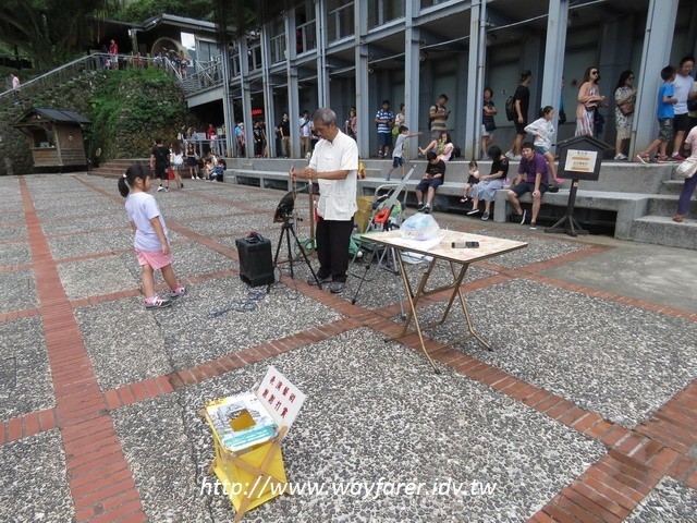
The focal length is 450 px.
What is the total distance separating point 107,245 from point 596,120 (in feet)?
32.8

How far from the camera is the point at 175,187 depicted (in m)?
16.0

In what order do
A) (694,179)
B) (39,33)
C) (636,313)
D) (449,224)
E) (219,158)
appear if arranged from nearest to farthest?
(636,313)
(694,179)
(449,224)
(219,158)
(39,33)

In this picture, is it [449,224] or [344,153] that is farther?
[449,224]

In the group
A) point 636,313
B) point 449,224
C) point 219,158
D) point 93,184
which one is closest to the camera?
point 636,313

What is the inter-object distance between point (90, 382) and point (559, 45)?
9.31 meters

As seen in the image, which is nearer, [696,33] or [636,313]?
[636,313]

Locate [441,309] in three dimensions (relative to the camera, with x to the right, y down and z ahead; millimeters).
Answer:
(881, 458, 4246)

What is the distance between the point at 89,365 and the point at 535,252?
17.7 feet

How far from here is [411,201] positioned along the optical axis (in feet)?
34.2

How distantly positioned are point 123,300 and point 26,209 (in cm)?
881

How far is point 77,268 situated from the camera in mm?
5922

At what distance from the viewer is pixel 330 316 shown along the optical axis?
4125 millimetres

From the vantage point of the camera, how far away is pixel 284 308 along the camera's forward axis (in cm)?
434

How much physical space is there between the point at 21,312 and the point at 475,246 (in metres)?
4.39

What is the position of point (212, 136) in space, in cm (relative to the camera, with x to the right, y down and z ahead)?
(-705, -648, 2334)

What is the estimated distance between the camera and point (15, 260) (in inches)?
252

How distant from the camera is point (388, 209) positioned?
5.39 meters

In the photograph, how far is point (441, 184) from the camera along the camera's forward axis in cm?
954

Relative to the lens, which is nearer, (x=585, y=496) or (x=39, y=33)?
(x=585, y=496)

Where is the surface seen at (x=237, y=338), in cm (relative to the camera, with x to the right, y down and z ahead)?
(-92, 64, 372)

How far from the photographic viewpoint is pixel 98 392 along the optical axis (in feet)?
9.75

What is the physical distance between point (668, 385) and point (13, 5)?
38.3 metres
